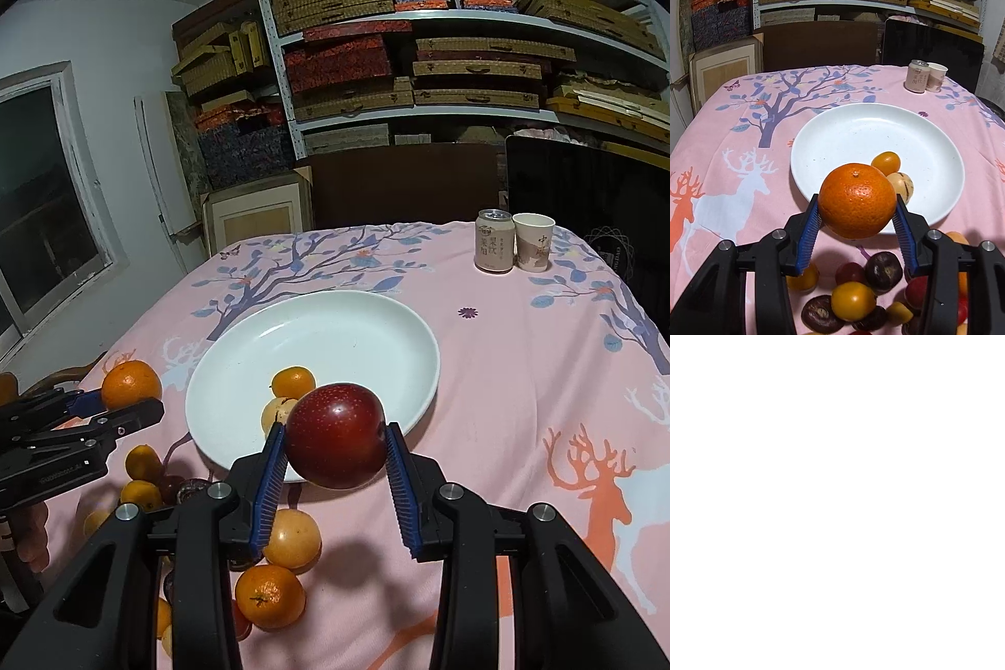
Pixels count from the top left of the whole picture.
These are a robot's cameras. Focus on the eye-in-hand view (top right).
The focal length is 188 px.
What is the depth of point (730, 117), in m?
0.354
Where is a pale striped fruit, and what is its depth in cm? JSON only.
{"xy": [901, 182], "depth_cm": 21.8}
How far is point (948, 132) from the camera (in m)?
0.375
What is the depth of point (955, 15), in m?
1.062
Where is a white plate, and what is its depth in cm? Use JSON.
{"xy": [847, 138], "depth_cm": 32.1}
